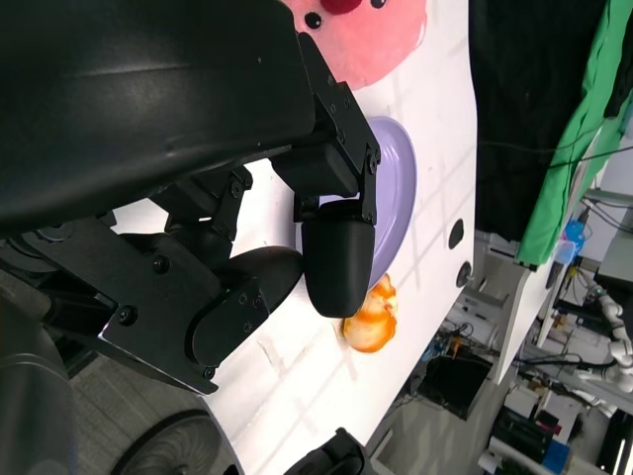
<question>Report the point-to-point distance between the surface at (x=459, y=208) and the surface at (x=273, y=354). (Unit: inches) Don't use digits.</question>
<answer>eighteen inches</answer>
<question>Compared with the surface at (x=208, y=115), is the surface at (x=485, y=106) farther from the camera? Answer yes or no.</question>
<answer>yes</answer>
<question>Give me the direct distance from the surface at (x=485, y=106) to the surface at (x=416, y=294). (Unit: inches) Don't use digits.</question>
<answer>nineteen inches</answer>
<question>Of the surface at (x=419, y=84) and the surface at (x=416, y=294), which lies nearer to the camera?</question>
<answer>the surface at (x=419, y=84)</answer>
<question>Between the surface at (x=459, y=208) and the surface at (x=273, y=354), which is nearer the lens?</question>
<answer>the surface at (x=273, y=354)</answer>
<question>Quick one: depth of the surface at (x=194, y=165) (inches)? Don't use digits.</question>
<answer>three inches</answer>
